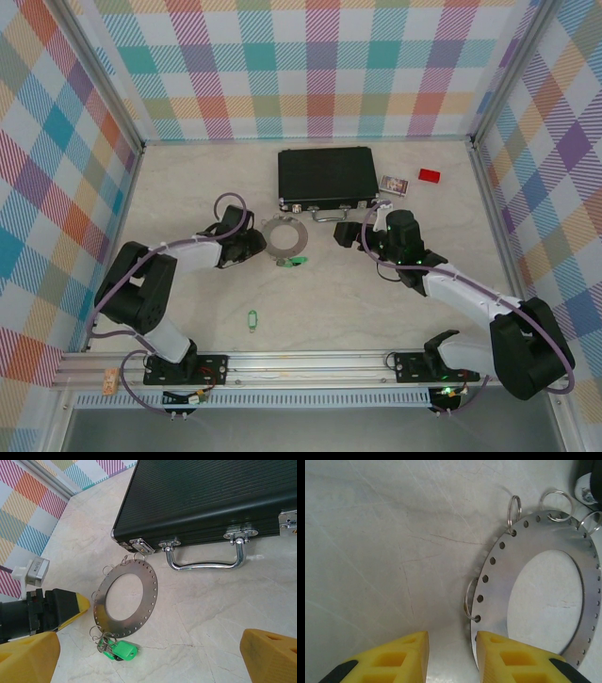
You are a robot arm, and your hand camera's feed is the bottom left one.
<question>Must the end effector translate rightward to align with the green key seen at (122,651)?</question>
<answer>Nope.</answer>
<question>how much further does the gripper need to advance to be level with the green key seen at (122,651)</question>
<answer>11.3 cm.</answer>
